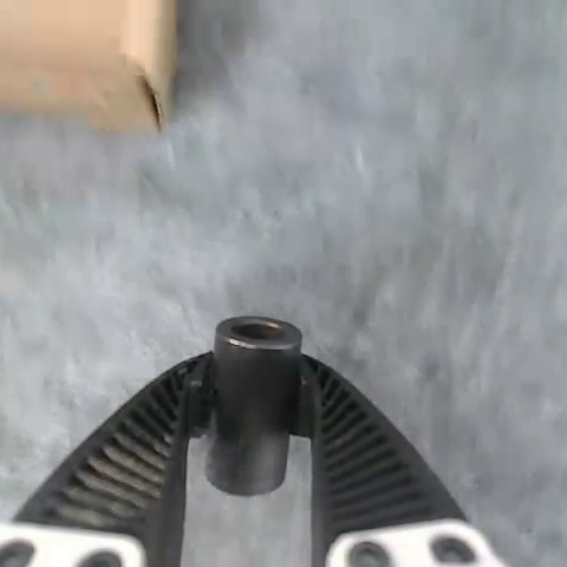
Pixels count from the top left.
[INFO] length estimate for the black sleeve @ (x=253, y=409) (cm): 3.9
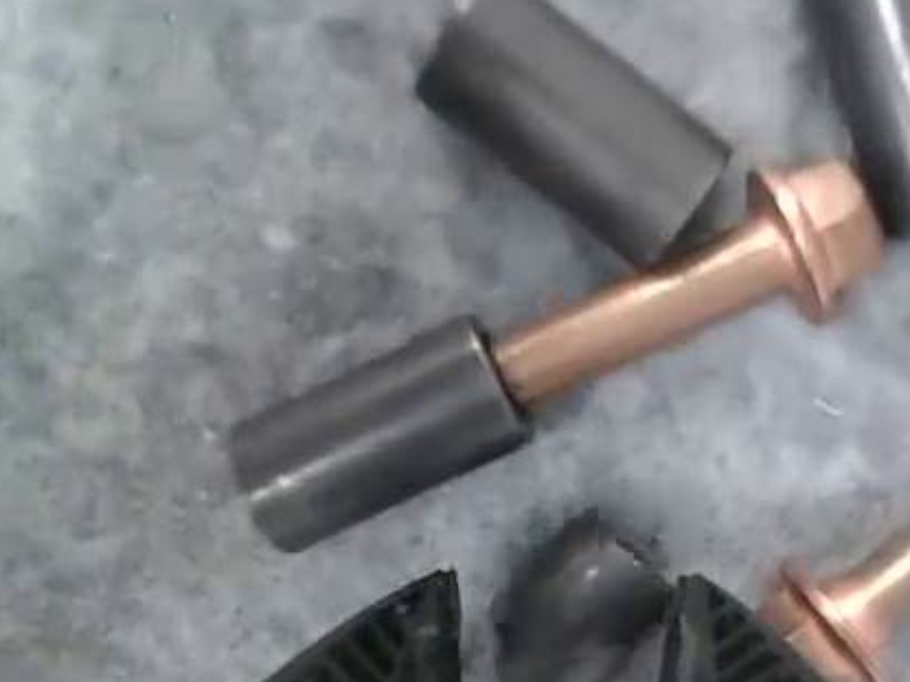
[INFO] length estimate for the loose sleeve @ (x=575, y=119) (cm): 3.7
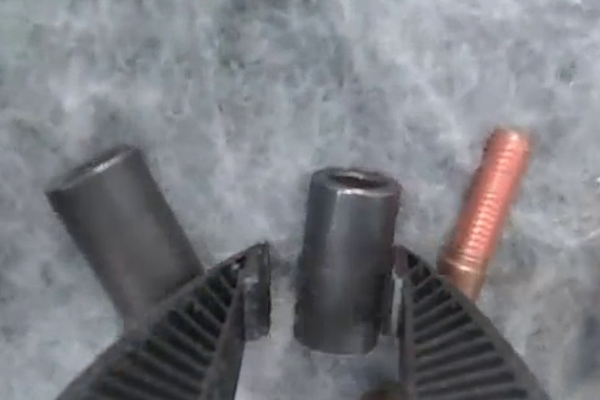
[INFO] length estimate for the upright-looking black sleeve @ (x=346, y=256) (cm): 3.9
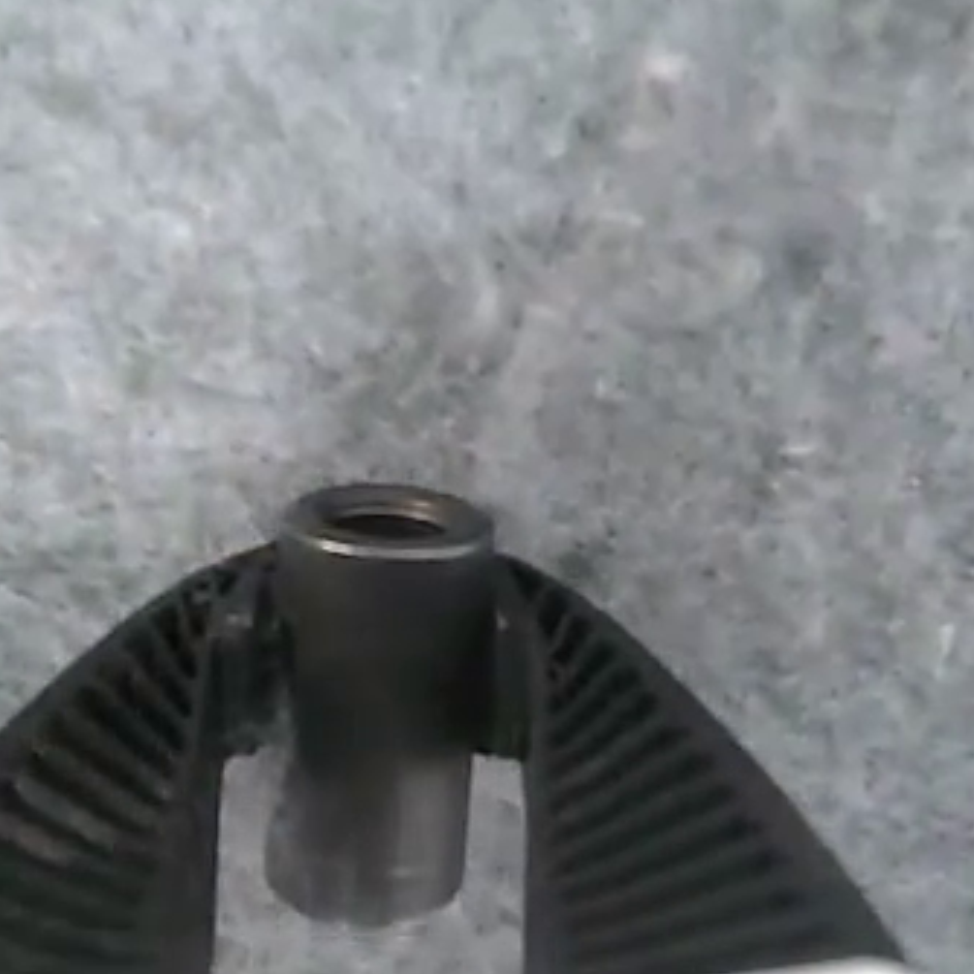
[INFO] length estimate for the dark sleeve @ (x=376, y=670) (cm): 3.8
